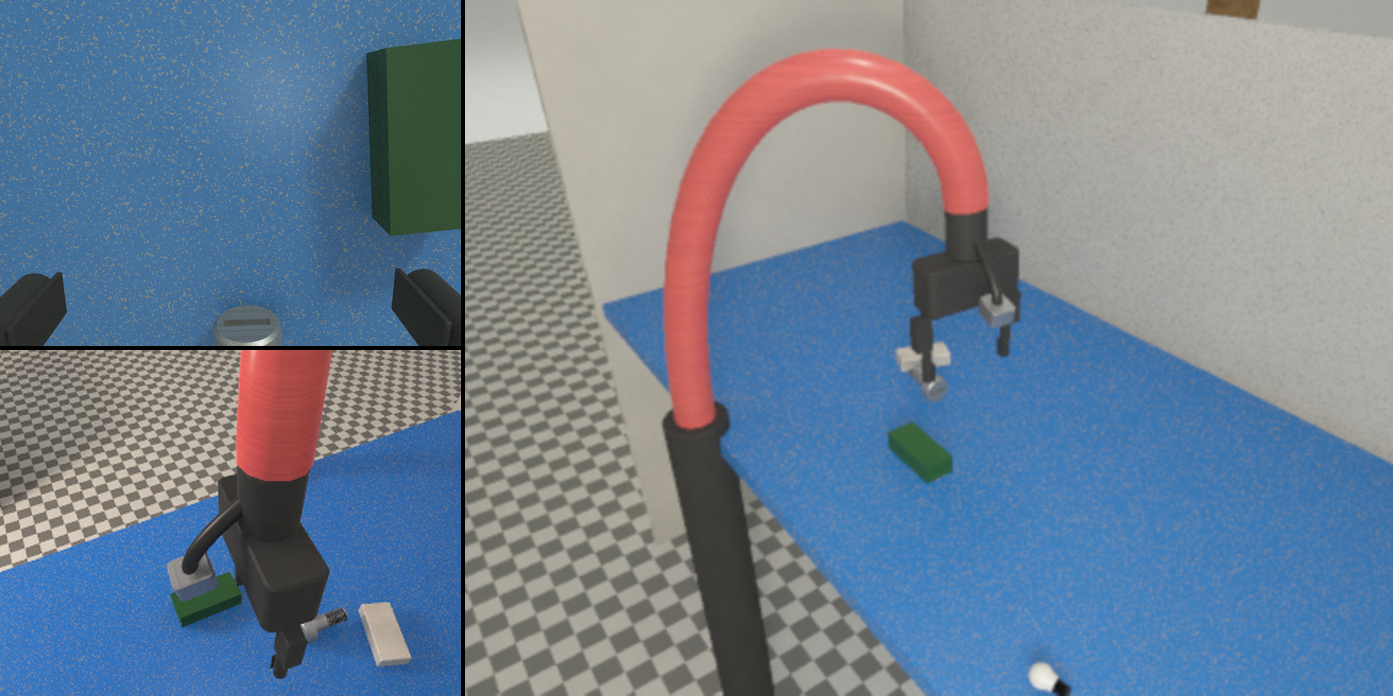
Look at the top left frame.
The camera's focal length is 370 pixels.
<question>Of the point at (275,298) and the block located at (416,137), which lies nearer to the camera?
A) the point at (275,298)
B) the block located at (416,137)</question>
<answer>B) the block located at (416,137)</answer>
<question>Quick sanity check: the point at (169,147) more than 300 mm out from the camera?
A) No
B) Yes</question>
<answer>A) No</answer>
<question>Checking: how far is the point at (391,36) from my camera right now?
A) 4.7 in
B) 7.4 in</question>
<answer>B) 7.4 in</answer>
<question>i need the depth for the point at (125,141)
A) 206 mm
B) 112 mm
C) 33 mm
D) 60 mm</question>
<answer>A) 206 mm</answer>
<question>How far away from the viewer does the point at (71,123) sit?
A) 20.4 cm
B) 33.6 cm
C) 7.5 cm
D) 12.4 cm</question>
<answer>A) 20.4 cm</answer>
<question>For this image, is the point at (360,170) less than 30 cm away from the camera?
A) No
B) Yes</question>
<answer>B) Yes</answer>
